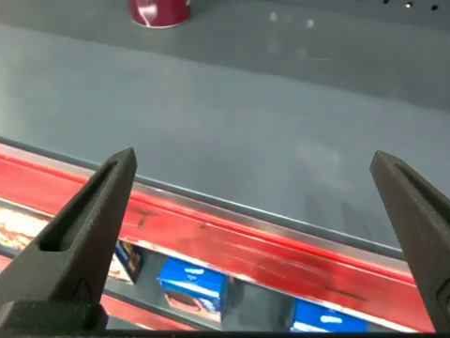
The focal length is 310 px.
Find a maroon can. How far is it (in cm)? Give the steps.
Position in the image: (148, 18)
Endpoints: (131, 14), (189, 14)
Size in the image = 189 - 131 = 58 px
Physical size ≈ 6.8 cm
Depth = focal length * physical size / size in the image = 310 * 6.8 / 58 = 36.3 cm
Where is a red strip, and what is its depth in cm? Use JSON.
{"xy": [127, 313], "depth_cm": 54.1}
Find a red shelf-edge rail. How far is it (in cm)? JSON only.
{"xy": [369, 290], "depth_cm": 19.2}
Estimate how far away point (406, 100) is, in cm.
28.4
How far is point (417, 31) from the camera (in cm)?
36.8
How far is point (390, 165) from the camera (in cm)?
11.2
